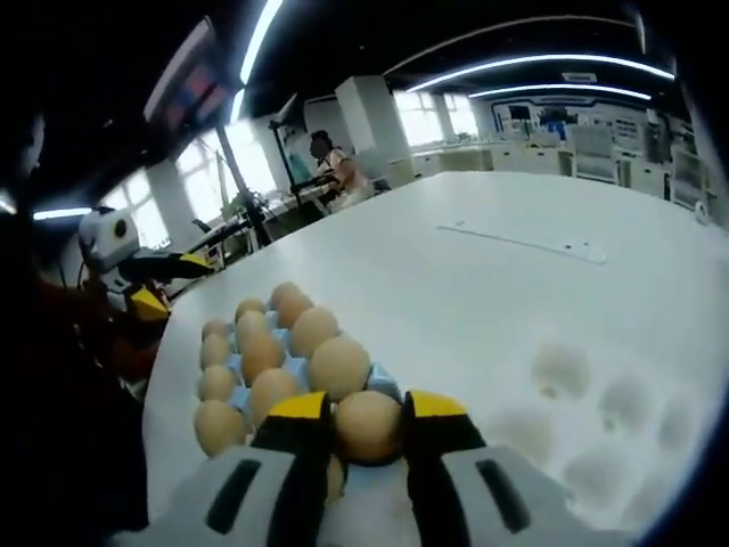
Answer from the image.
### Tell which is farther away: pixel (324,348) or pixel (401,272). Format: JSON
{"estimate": "pixel (401,272)"}

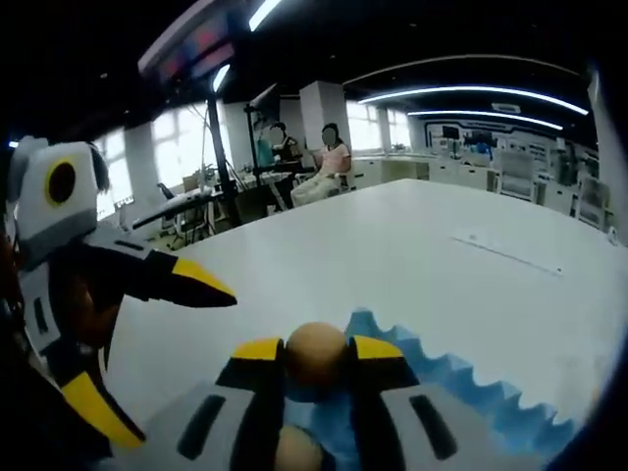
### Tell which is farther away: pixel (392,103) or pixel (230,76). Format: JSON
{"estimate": "pixel (392,103)"}

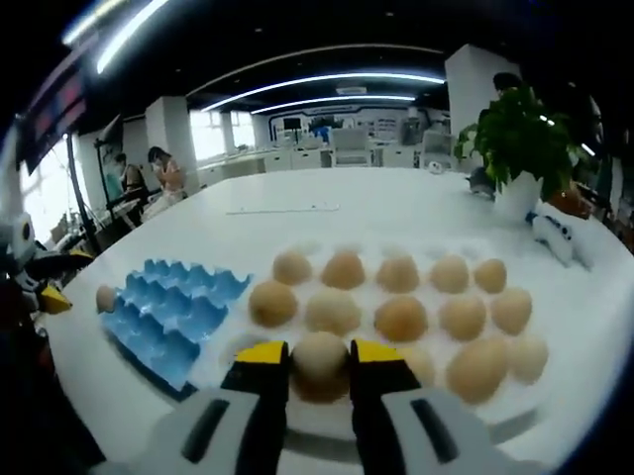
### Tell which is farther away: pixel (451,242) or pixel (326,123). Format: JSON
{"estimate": "pixel (326,123)"}

